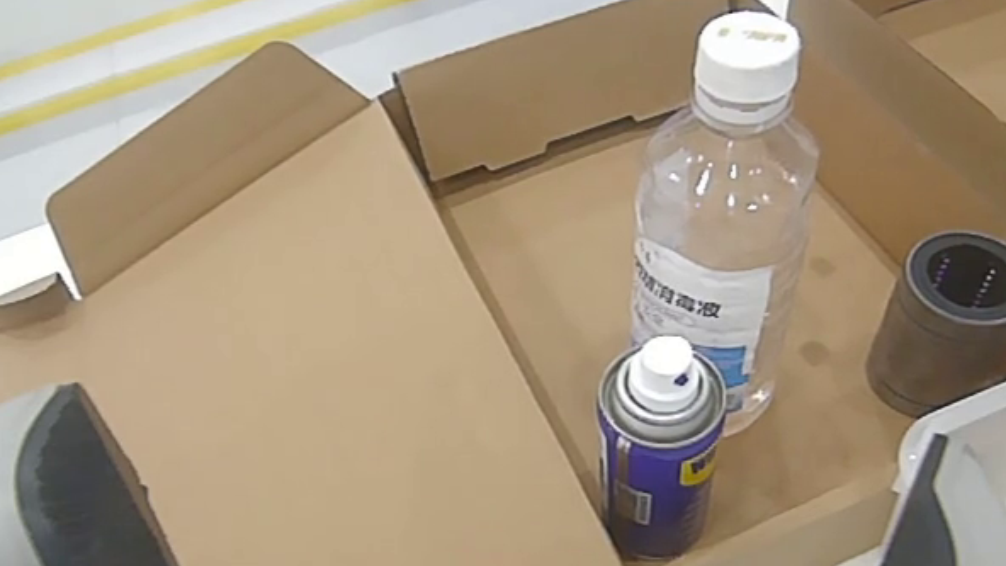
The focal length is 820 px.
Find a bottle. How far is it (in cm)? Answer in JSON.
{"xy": [729, 172], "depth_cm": 26.3}
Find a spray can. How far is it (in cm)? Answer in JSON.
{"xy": [661, 401], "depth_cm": 26.5}
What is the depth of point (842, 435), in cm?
36.7
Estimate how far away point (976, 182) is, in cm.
41.5
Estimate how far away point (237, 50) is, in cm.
210.2
